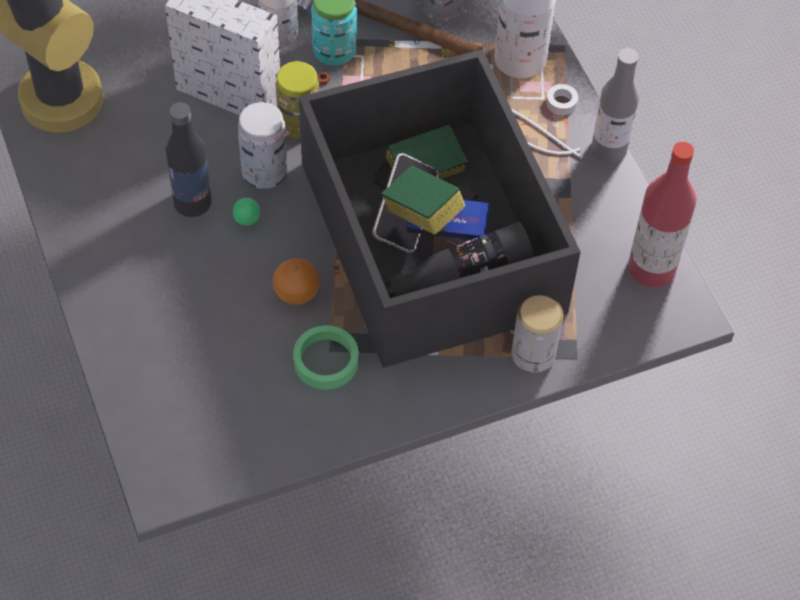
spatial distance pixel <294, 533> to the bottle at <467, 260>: 0.9 m.
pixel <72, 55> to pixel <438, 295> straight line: 0.7 m.
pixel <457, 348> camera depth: 2.6 m.
